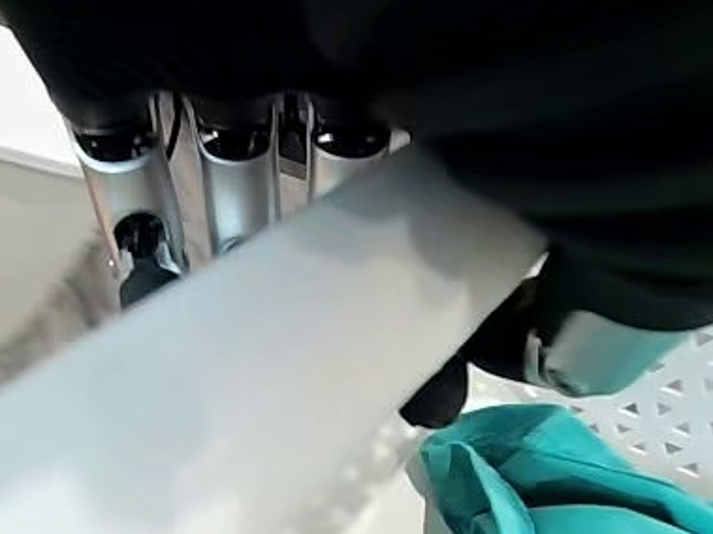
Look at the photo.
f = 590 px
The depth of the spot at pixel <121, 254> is 11.6 centimetres.
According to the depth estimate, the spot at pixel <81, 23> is 7.6 centimetres from the camera.
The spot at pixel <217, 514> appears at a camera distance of 6.0 centimetres.
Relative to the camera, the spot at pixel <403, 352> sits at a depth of 7.9 centimetres.
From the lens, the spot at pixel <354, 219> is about 8.2 centimetres away.
